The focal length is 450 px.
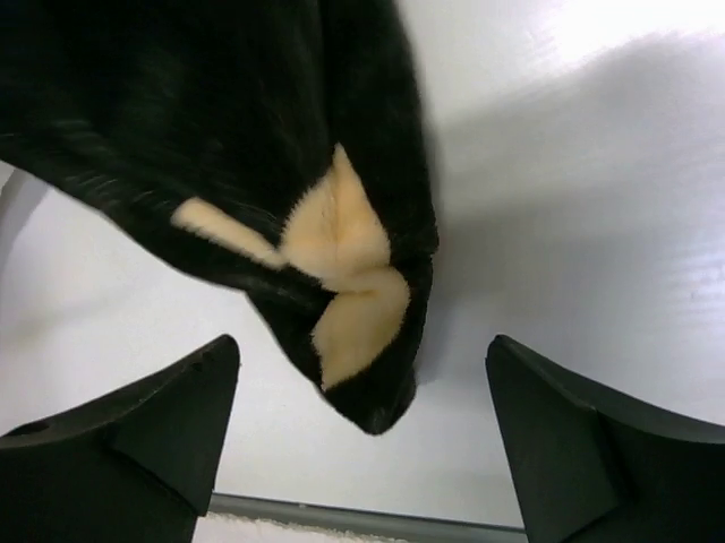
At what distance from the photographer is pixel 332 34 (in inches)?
6.54

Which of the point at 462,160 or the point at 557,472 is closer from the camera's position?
the point at 557,472

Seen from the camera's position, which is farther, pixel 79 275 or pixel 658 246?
pixel 79 275

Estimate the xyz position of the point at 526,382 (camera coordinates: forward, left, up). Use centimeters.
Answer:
(11.2, -4.0, -2.7)

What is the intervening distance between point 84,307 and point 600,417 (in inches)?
15.47

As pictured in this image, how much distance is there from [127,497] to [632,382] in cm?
17.8

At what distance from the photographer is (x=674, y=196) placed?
0.147 meters

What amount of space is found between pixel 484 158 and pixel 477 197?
15 mm

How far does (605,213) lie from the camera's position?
159 millimetres

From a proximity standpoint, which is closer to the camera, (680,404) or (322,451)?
(680,404)

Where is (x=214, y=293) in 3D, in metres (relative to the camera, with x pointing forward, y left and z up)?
(0.278, 0.096, -0.012)

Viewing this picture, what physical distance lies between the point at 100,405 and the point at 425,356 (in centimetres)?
15.6

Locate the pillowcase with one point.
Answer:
(227, 113)

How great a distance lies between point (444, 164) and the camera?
18.0 centimetres

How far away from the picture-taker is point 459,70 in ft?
0.539

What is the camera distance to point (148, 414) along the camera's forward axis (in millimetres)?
86

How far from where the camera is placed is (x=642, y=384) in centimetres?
17.5

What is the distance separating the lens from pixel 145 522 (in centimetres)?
8.5
